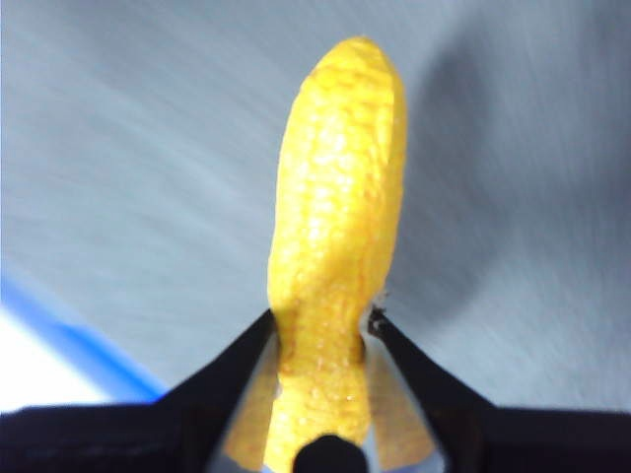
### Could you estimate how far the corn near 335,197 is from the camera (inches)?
about 4.2 in

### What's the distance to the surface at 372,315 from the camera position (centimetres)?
about 11.9 cm

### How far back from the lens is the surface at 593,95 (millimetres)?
about 183 mm

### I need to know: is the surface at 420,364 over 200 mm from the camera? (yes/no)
no

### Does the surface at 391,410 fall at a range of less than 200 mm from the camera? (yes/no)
yes

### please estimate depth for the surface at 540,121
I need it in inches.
about 7.4 in

